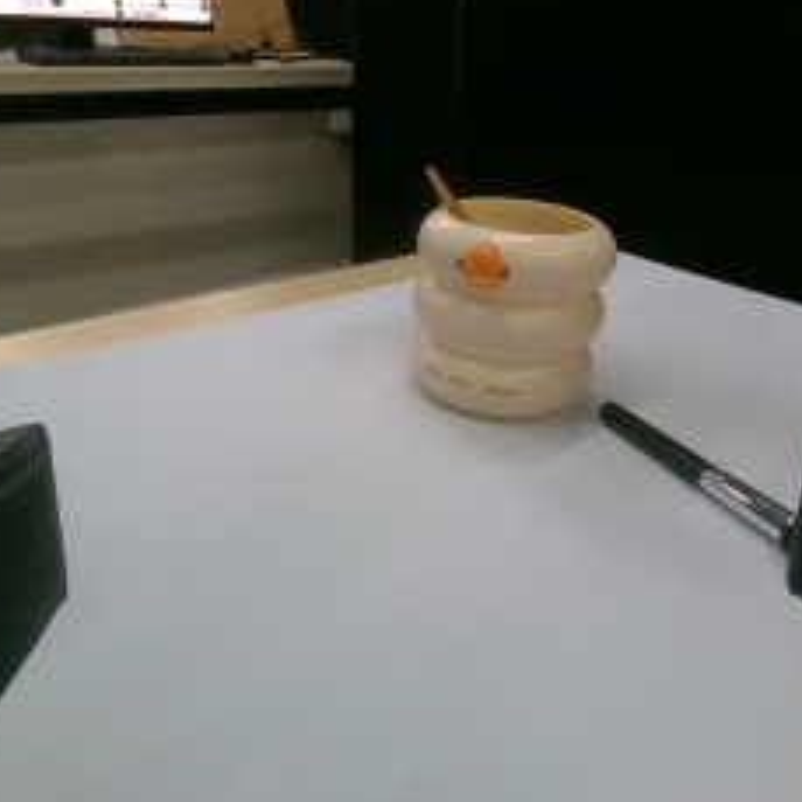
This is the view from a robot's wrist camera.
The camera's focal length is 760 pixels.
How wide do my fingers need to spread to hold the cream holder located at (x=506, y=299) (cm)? Around 9.5 centimetres
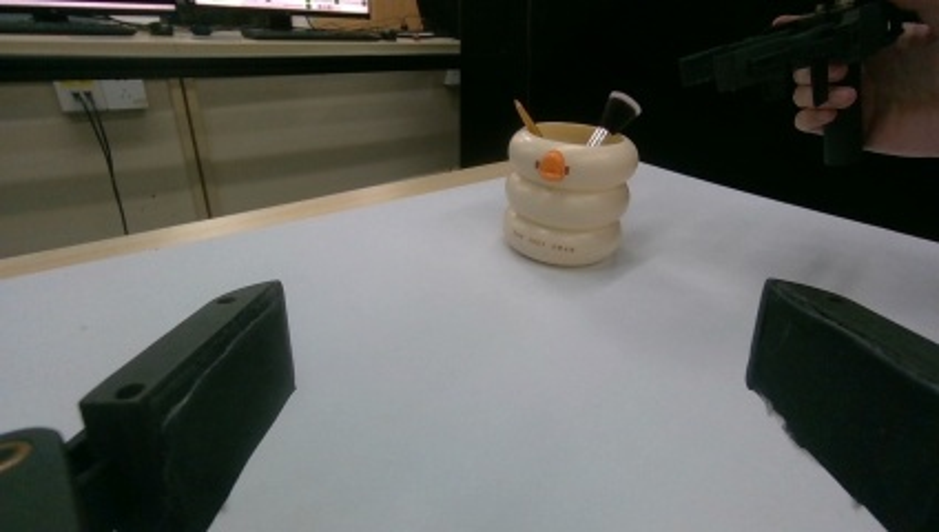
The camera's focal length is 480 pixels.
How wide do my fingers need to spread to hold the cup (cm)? Around 9.8 centimetres
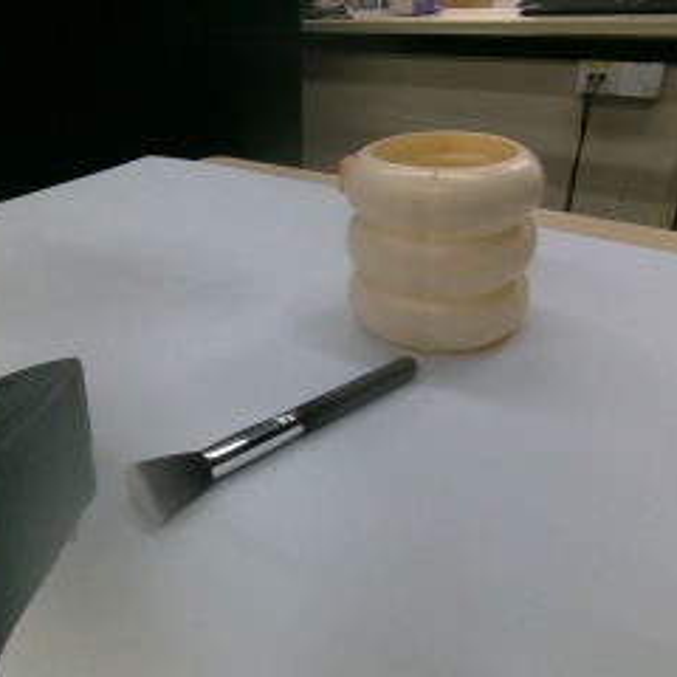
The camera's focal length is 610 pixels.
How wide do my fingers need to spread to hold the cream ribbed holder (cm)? Around 9.6 centimetres
